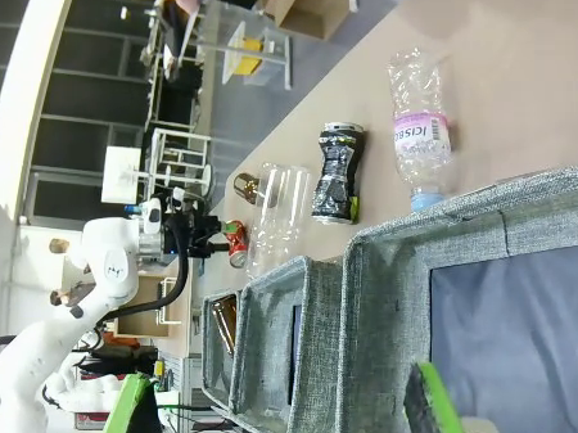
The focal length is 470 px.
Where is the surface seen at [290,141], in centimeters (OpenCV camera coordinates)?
(0.4, -13.9, 86.6)

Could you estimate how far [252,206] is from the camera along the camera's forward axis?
1.05 meters

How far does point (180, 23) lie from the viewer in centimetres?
254.4

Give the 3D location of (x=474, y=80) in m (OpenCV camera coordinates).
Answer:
(0.182, -0.136, 0.423)

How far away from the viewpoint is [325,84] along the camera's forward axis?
74.7cm

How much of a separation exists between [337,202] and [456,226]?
0.23m

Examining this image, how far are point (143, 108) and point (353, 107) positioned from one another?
5912mm

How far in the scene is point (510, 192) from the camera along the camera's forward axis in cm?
28.0

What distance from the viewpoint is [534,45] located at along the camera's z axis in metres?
0.35

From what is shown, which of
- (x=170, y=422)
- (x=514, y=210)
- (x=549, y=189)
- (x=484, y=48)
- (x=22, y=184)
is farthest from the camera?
(x=22, y=184)

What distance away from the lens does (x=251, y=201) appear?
96.2 cm

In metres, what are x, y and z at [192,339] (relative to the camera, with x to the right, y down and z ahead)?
(-0.474, 0.600, 2.196)

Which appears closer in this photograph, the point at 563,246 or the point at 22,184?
the point at 563,246

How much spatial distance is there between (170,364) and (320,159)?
7.177 feet

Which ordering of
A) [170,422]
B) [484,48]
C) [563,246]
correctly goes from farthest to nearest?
[170,422] → [484,48] → [563,246]

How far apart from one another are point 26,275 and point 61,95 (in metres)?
2.44

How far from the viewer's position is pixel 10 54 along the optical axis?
506.6 centimetres

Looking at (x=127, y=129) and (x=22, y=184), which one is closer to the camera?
(x=22, y=184)

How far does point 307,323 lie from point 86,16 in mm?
6879

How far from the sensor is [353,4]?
2.24 m

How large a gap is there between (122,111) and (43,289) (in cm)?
257.4

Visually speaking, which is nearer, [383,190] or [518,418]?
[518,418]

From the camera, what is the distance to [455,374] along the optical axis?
1.292 ft
